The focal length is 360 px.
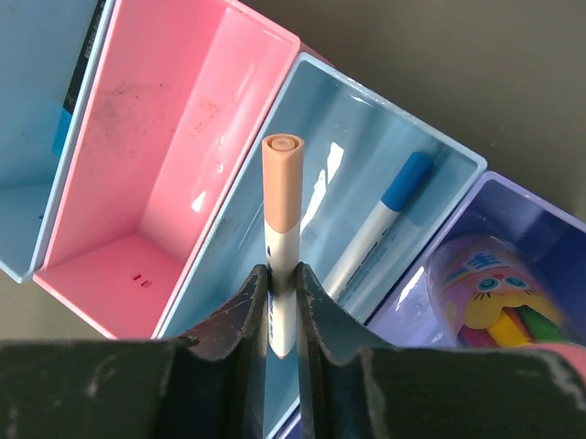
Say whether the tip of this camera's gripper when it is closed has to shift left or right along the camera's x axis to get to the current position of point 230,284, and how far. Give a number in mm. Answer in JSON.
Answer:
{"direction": "left", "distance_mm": 37}

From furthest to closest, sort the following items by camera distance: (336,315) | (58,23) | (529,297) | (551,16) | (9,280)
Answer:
(9,280) > (58,23) > (551,16) > (529,297) > (336,315)

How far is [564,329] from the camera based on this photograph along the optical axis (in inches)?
4.52

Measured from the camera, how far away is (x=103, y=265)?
0.703 ft

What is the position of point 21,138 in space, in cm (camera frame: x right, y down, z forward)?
(-16.6, -5.1, 21.7)

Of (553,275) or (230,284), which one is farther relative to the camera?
(230,284)

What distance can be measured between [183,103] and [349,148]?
101 millimetres

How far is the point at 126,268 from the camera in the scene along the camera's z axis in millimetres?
223

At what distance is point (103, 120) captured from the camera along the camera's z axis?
6.46 inches

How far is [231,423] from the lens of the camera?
6.2cm

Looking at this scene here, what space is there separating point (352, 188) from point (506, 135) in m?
0.08

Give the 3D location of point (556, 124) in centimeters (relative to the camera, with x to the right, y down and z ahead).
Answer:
(12.4, -4.6, 16.7)

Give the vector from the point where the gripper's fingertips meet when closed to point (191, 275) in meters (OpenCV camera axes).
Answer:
(-0.042, 0.004, 0.012)

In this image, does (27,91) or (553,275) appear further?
(27,91)

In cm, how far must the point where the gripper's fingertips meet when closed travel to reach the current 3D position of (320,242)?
6.7

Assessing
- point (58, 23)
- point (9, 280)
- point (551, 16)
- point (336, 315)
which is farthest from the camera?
point (9, 280)

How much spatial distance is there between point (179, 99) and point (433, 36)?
0.453ft

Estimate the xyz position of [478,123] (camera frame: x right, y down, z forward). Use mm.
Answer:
(92, -49, 176)

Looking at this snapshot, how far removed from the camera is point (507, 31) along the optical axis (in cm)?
16.3

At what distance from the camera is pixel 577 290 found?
147 millimetres

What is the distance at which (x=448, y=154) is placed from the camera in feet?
0.56

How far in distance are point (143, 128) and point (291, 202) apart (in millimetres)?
125

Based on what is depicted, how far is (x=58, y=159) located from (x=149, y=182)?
0.252ft

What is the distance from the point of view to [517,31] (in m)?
0.16

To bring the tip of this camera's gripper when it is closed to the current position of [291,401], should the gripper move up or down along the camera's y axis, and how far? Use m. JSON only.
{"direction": "down", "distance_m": 0.067}

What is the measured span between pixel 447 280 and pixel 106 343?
15.2 cm

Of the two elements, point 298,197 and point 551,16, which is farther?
point 551,16
